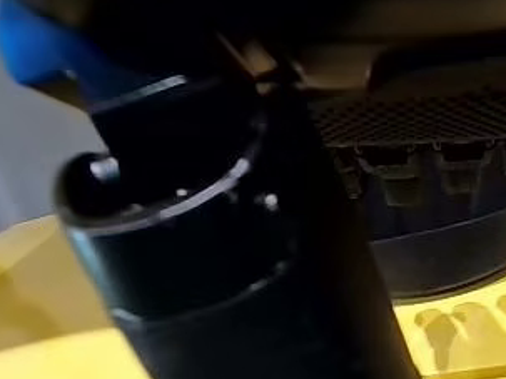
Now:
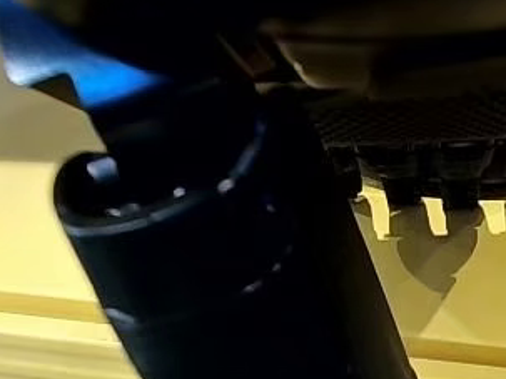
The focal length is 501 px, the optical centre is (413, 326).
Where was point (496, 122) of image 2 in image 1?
on the gripper
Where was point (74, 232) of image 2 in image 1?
on the gripper
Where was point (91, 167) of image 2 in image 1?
on the gripper
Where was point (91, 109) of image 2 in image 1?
on the gripper
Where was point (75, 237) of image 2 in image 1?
on the gripper
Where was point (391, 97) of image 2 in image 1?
on the gripper
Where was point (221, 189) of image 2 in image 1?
on the gripper
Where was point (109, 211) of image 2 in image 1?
on the gripper
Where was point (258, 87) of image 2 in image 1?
on the gripper
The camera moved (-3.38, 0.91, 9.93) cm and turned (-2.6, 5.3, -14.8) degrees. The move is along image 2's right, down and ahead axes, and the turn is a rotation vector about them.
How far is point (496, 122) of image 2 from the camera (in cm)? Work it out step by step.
Same point in image 1: it moves with the camera, so can't triangulate
Estimated depth: about 7.4 cm
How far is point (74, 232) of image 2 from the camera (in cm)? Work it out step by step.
Same point in image 1: it moves with the camera, so can't triangulate
Estimated depth: about 5.1 cm
